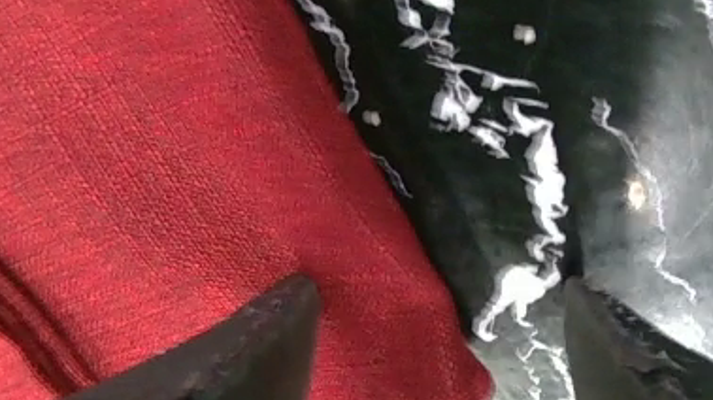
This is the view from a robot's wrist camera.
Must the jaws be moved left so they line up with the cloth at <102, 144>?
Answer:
yes
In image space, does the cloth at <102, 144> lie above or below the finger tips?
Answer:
above
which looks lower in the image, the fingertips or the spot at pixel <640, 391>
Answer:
the spot at pixel <640, 391>
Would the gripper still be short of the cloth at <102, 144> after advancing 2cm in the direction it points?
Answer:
no
